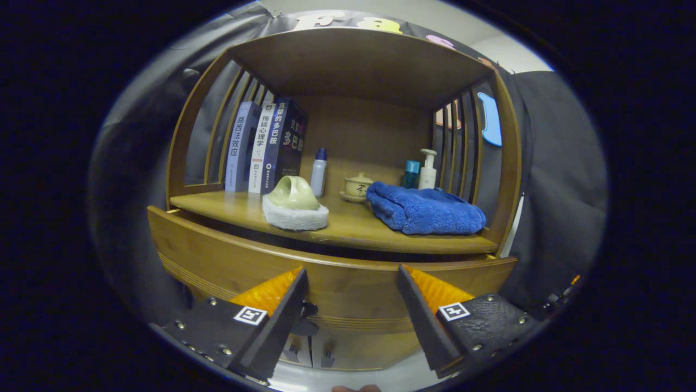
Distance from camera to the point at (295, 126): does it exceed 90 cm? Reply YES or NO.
NO.
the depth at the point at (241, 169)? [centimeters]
The point at (241, 169) sits about 35.9 cm away.
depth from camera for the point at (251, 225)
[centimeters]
18.7 cm from the camera.
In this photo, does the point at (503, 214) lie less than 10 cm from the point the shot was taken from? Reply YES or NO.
NO.
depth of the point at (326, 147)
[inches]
That's 20.6 in.
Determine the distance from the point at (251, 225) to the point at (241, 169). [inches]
Around 10.1 in.
